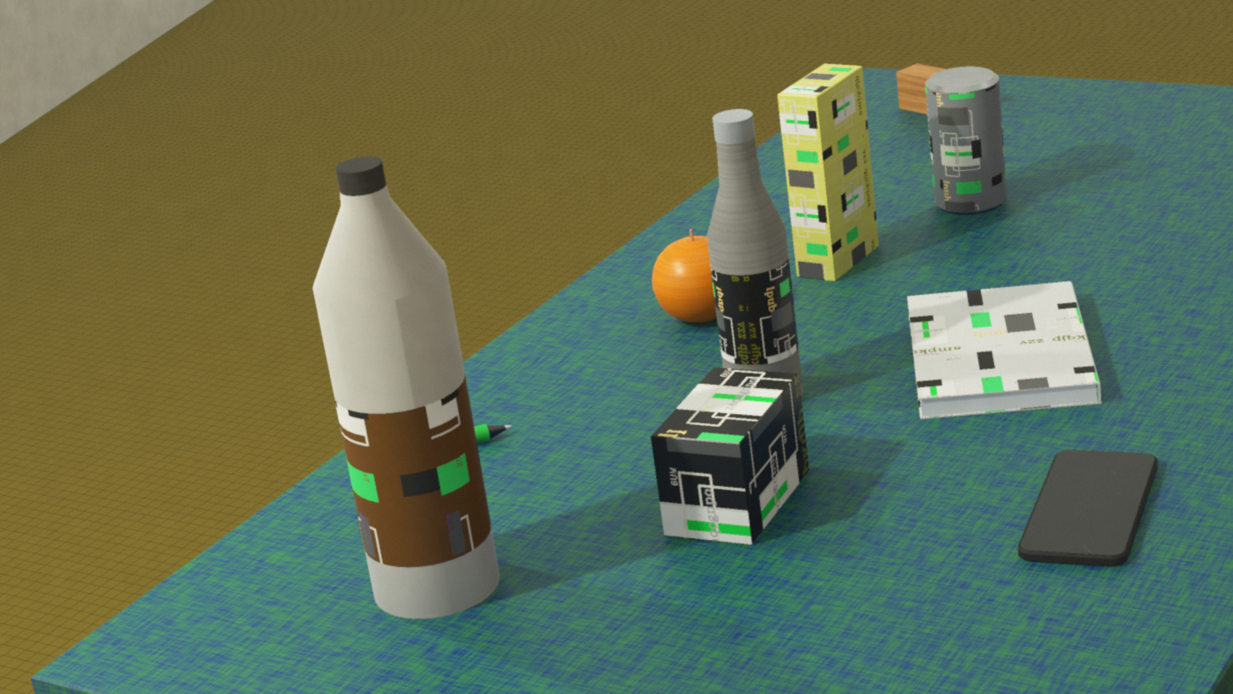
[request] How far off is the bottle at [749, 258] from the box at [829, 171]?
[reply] Measured in 3D, the distance from the box at [829, 171] to the bottle at [749, 258] is 0.26 m.
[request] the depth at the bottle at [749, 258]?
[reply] Measured from the camera, the bottle at [749, 258] is 1.75 m away.
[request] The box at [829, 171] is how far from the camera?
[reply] The distance between the lens and the box at [829, 171] is 1.98 m.
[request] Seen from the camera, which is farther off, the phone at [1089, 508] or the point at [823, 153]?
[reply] Given the phone at [1089, 508] and the point at [823, 153], the farther one from the lens is the point at [823, 153].
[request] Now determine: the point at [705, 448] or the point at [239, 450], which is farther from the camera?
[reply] Between the point at [705, 448] and the point at [239, 450], the one lying at greater depth is the point at [239, 450].
